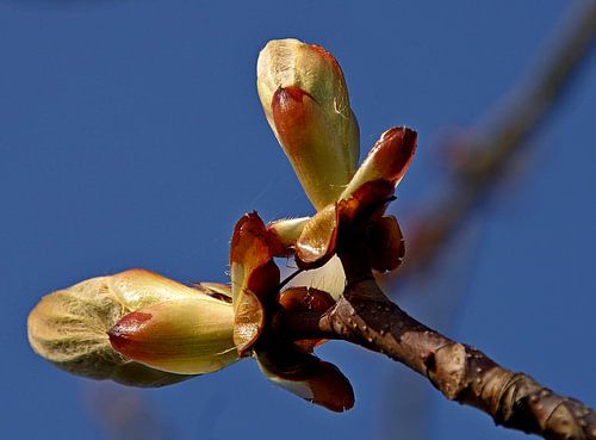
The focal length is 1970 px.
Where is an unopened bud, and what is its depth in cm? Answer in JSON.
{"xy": [94, 317], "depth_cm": 24.4}
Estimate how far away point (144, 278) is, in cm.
24.3
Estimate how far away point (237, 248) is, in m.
0.23
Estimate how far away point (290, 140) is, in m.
0.23
